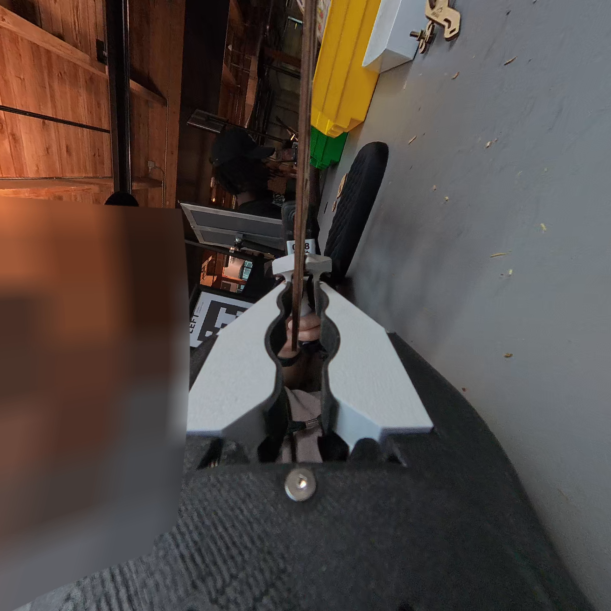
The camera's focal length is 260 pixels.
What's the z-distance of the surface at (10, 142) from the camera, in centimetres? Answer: About 235.5 centimetres.
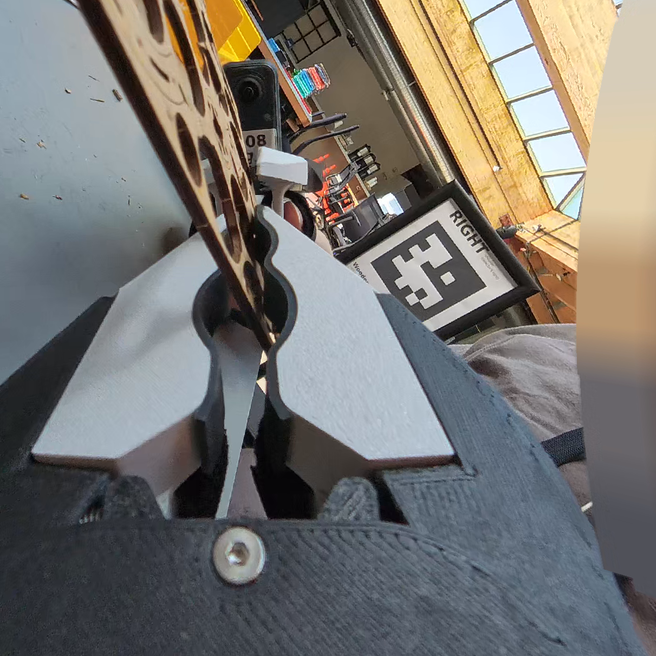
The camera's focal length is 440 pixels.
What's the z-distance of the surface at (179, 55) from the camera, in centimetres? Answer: About 7.0 centimetres.
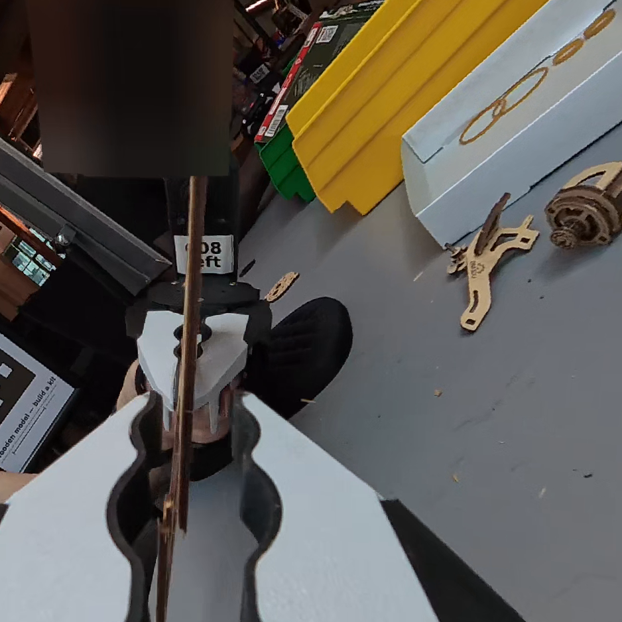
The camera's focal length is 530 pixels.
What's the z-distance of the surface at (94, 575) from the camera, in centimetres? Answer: About 6.8 centimetres.
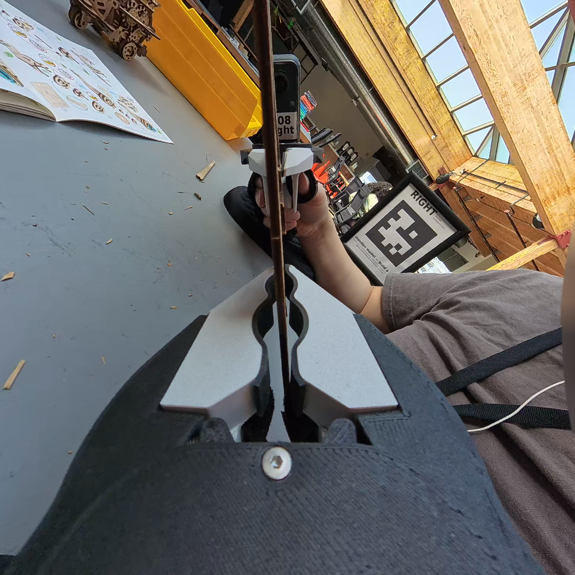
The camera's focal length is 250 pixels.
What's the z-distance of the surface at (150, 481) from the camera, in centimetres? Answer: About 4.7 centimetres.
